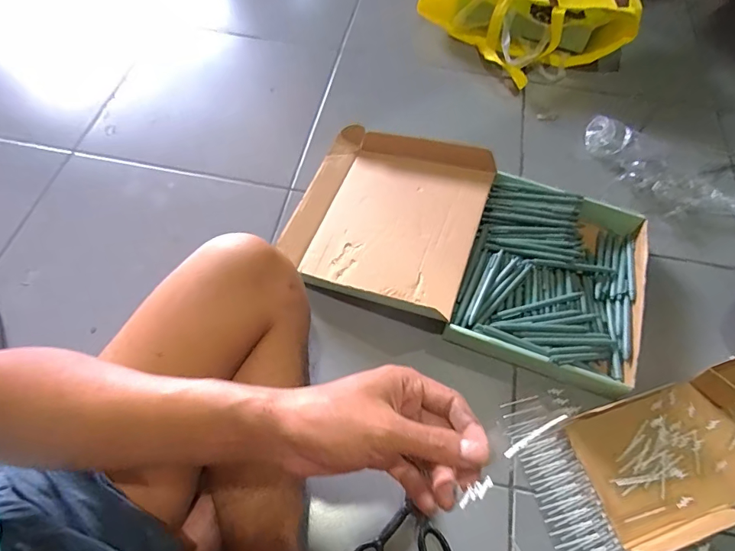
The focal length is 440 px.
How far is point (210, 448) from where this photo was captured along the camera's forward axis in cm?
29.1

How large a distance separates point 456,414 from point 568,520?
377mm

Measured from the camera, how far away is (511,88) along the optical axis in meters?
0.924

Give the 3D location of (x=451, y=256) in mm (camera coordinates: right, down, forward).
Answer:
(126, -29, 662)

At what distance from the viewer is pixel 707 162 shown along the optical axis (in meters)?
0.842

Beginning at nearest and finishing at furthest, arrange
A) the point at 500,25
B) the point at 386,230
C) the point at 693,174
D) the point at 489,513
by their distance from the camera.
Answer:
the point at 489,513 < the point at 386,230 < the point at 693,174 < the point at 500,25

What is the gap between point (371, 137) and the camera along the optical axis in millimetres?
800

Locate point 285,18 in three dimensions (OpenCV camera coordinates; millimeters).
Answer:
(-255, -796, 1357)

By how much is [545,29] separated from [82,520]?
1.079 meters

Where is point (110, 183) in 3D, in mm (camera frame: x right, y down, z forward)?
(-446, -160, 758)

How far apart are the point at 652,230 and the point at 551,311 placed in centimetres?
27.8

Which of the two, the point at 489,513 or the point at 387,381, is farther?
the point at 489,513

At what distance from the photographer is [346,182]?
0.779 meters

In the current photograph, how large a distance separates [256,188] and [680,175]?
0.762m

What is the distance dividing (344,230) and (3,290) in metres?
0.528

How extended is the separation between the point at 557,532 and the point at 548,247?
0.391 m

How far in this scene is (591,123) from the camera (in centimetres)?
83.4

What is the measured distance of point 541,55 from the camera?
0.921 m

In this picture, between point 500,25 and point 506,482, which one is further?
point 500,25

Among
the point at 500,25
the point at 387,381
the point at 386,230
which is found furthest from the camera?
the point at 500,25

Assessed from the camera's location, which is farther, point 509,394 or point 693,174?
point 693,174

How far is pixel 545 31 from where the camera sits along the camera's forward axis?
900 millimetres

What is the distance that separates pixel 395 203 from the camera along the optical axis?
0.730 metres
